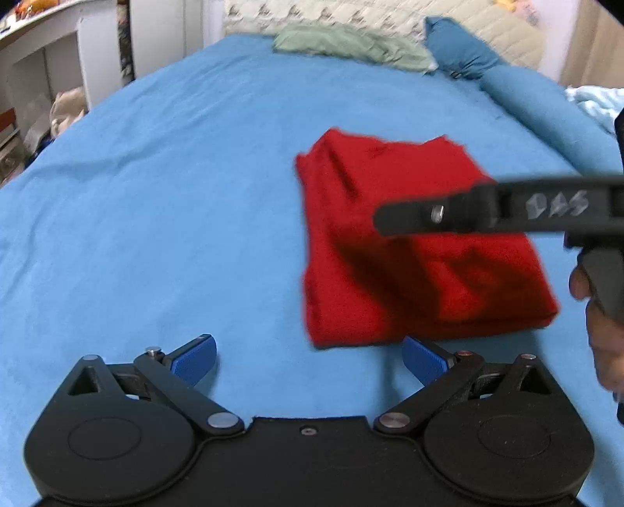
- Ranking the spot at (340, 223) and the spot at (144, 83) by distance from the camera, which comes out farther? Use a full sentence.
- Comparing the spot at (340, 223) with the spot at (144, 83), the object at greater depth is the spot at (144, 83).
- Range to the spot at (188, 327) in m? Use a full sentence.
- Relative to the camera, the spot at (188, 327) sits at a depth of 0.166 m.
- Give the 3D distance separating the spot at (497, 321) and the spot at (506, 93). In m, please. Use a full sentence.
- The real-world distance between the spot at (497, 321) and the spot at (506, 93) is approximately 1.032 m.
- Which one's nearer, the spot at (506, 93) or the spot at (415, 413)? Use a full sentence.
- Of the spot at (415, 413) and the spot at (506, 93), the one nearer the lens is the spot at (415, 413).
- Camera-to-spot at (499, 314) range in m? Use a full sentence.
- In camera coordinates, the spot at (499, 314) has a depth of 0.169 m.
- How far does the spot at (497, 321) lie from the point of view of this shot in m? Use a full sentence.
- The camera sees the spot at (497, 321) at a depth of 0.176 m.
- Could you tell me how far apart the spot at (144, 83) and the spot at (499, 314) really are in m? Use a full sentence.
- A straight line from the spot at (144, 83) to the spot at (499, 314) would be 0.739 m long.
